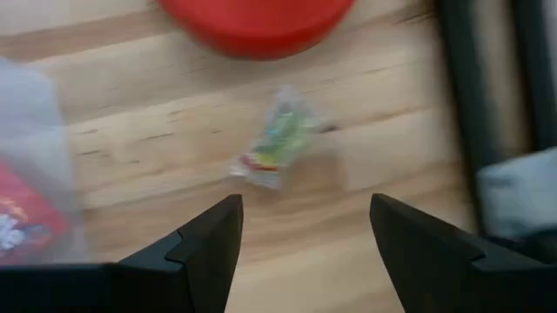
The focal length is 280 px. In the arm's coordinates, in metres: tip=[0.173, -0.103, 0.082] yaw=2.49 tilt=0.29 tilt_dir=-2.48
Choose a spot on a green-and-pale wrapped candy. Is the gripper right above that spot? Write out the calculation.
Green-and-pale wrapped candy: pixel (277, 140)
Going straight down, the gripper lands at: (287, 173)
Gap right in the image ≈ -0.008 m
Gap up in the image ≈ 0.023 m
Image right, in the arm's axes = (cos(yaw), sin(yaw)) = (cos(2.49), sin(2.49)) = (-0.795, 0.606)
Image up, in the arm's axes = (-sin(yaw), cos(yaw)) = (-0.606, -0.795)
Move = gap right × image right + gap up × image up = -0.008 × (-0.795, 0.606) + 0.023 × (-0.606, -0.795) = (-0.008, -0.023) m
Goal = tip + move = (0.173, -0.103) + (-0.008, -0.023) = (0.165, -0.126) m
Length of the move = √((-0.008)² + (-0.023)²) = 0.024 m
Lined up (within 0.02 m)? 0.024 ≥ 0.02, so no
